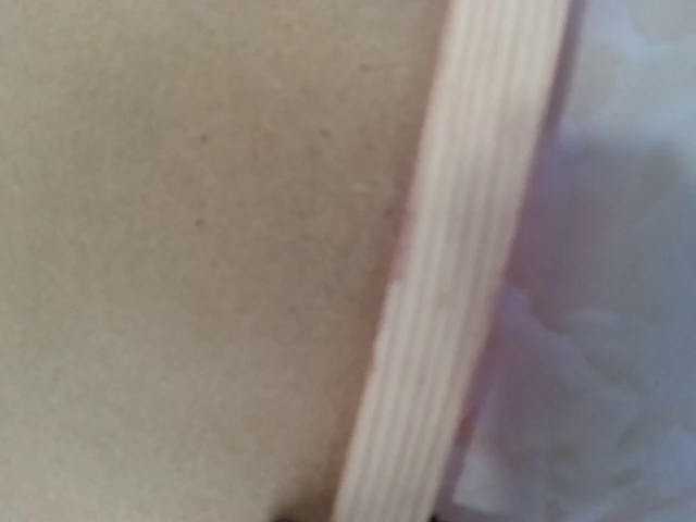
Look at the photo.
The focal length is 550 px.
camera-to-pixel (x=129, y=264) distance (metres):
0.09
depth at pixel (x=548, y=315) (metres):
0.09
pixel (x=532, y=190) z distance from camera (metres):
0.08
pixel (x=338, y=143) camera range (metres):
0.08
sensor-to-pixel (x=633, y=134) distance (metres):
0.08
